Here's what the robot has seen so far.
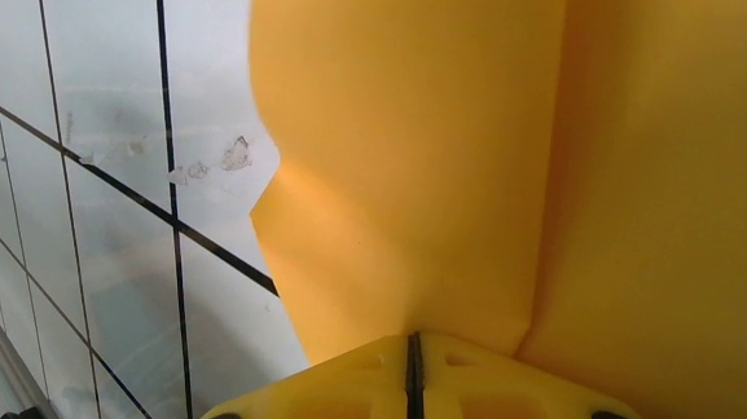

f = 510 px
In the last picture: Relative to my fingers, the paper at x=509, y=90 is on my right.
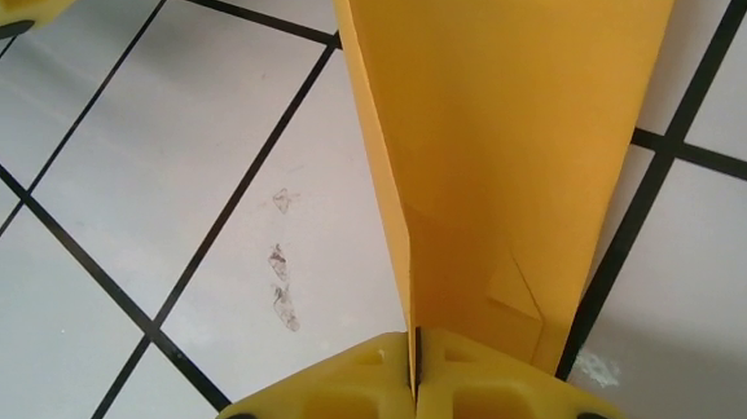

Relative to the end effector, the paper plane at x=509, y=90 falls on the right.
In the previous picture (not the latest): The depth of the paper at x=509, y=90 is 73 millimetres.
